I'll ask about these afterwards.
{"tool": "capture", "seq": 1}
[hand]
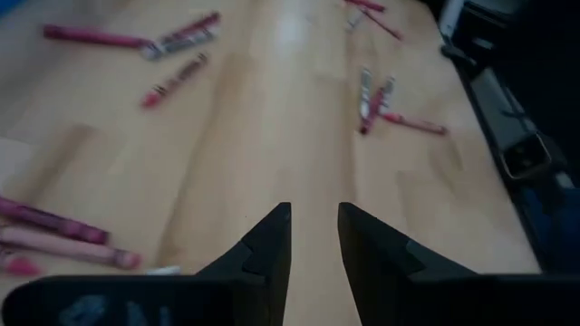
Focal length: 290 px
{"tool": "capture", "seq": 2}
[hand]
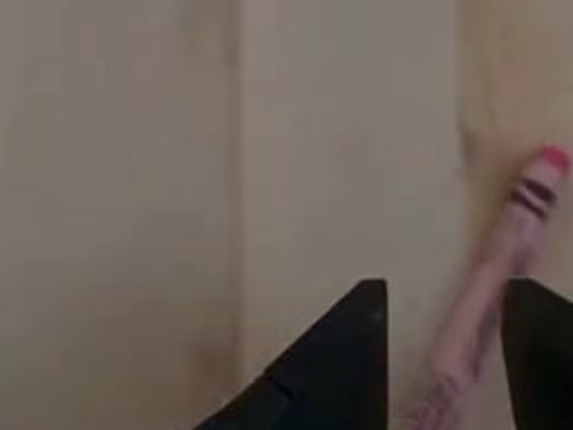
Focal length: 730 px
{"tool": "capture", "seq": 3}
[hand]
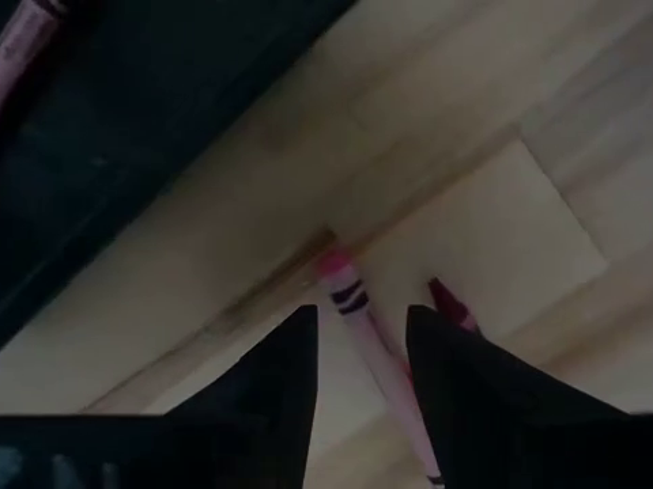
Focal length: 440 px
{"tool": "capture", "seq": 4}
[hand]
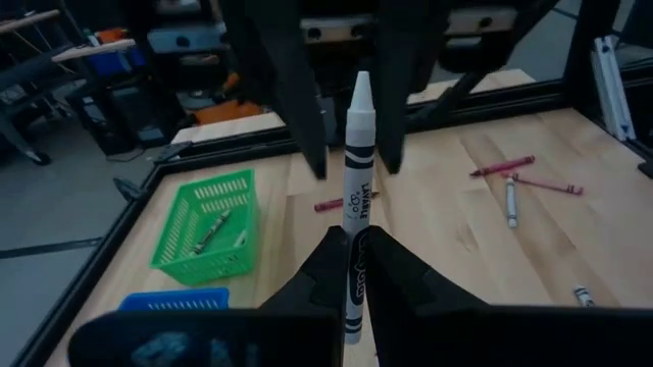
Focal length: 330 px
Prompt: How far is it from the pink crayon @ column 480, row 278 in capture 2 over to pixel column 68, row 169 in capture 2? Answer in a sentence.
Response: The direct distance between the pink crayon @ column 480, row 278 in capture 2 and pixel column 68, row 169 in capture 2 works out to 8.3 cm.

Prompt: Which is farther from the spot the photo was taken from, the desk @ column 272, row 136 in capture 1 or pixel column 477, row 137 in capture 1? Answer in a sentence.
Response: Ranking the desk @ column 272, row 136 in capture 1 and pixel column 477, row 137 in capture 1 by depth, the farther comes out as pixel column 477, row 137 in capture 1.

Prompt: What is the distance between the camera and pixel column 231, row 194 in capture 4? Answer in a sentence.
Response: The range from the camera to pixel column 231, row 194 in capture 4 is 48.2 cm.

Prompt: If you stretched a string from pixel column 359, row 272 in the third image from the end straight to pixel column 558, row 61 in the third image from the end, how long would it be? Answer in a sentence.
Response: Pixel column 359, row 272 in the third image from the end and pixel column 558, row 61 in the third image from the end sit about 6.7 cm from each other.

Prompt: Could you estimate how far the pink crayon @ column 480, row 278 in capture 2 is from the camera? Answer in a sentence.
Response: The depth of the pink crayon @ column 480, row 278 in capture 2 is 14.7 cm.

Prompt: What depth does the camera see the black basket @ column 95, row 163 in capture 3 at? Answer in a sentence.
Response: The depth of the black basket @ column 95, row 163 in capture 3 is 11.6 cm.

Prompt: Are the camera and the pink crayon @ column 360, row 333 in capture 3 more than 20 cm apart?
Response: No.

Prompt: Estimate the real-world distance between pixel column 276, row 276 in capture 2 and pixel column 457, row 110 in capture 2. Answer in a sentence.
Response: In the real scene, pixel column 276, row 276 in capture 2 and pixel column 457, row 110 in capture 2 are separated by 5.2 cm, point to point.

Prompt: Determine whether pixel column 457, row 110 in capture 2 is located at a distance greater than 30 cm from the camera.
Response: No.

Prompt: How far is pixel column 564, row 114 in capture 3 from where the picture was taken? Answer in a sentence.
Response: Along the camera's viewing axis, pixel column 564, row 114 in capture 3 is 10.6 cm out.

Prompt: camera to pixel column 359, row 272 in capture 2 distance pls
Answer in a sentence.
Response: The distance between the lens and pixel column 359, row 272 in capture 2 is 14.4 cm.

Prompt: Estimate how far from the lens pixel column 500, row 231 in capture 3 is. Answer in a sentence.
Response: Relative to the camera, pixel column 500, row 231 in capture 3 sits at a depth of 11.3 cm.

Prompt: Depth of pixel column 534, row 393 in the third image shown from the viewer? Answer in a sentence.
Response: Judging by eye, pixel column 534, row 393 in the third image shown is 6.2 cm from the camera.

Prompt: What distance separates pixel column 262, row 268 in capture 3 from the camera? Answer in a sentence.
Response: The distance from the camera to pixel column 262, row 268 in capture 3 is 12.1 cm.

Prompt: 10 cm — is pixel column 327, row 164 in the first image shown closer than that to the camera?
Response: No.

